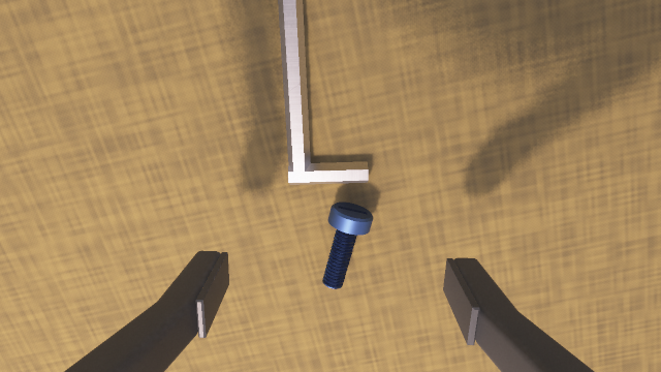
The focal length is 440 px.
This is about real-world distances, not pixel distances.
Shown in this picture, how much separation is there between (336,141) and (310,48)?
3.2cm

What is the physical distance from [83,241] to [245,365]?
0.265 feet

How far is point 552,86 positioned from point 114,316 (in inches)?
7.24

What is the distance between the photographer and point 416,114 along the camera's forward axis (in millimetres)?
150

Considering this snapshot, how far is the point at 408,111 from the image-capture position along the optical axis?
14.9 cm

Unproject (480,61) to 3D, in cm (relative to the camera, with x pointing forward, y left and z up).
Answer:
(14.4, -4.9, 4.1)

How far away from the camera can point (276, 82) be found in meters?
0.146

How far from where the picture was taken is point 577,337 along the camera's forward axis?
0.586 ft

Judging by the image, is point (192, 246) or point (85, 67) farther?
point (192, 246)

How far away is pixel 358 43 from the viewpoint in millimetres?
142

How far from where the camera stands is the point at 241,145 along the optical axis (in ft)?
0.502

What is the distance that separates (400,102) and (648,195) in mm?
97

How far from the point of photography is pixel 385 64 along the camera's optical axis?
144mm

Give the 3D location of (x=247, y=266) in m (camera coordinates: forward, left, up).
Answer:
(0.168, 0.032, -0.031)

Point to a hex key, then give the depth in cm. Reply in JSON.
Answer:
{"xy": [300, 109], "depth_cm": 14.2}

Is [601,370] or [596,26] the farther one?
[601,370]

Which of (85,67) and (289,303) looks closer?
(85,67)

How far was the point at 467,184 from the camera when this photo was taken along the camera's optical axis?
0.517 ft

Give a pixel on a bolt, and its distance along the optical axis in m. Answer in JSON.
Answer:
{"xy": [344, 239], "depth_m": 0.152}
